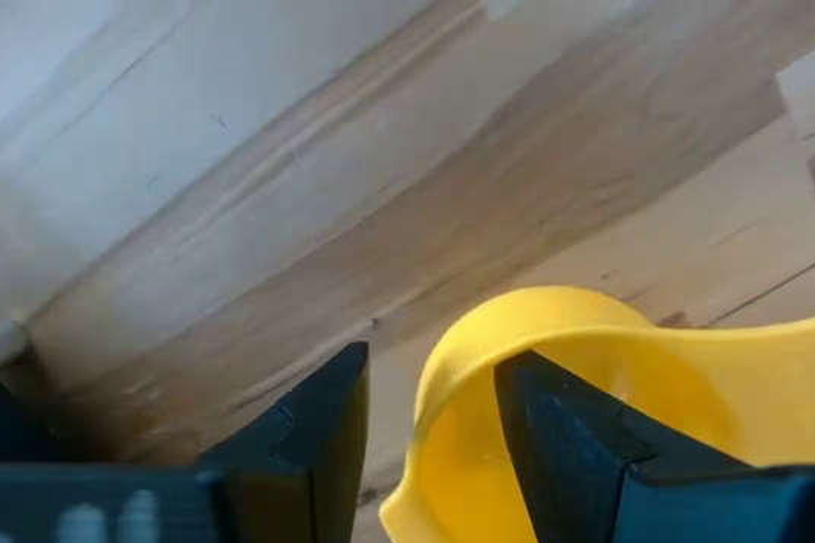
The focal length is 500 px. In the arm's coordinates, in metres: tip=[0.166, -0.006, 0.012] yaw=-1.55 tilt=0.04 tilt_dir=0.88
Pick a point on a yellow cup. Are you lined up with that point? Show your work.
Yellow cup: at (762, 390)
Going straight down, the gripper lands at: (438, 366)
Error right in the picture ≈ 0.064 m
Error up in the picture ≈ 0.000 m
Picture right, in the arm's axes = (cos(yaw), sin(yaw)) = (cos(-1.55), sin(-1.55)) = (0.021, -1.000)
Picture up, in the arm's axes = (-sin(yaw), cos(yaw)) = (1.000, 0.021)
Move = error right * picture right + error up * picture up = 0.064 * (0.021, -1.000) + 0.000 * (1.000, 0.021) = (0.001, -0.064) m
Goal = tip + move = (0.166, -0.006) + (0.001, -0.064) = (0.167, -0.070) m
Distance to move = sqrt(0.001^2 + (-0.064)^2) = 0.064 m
Lined up (within 0.02 m)? 0.064 >= 0.02, so no
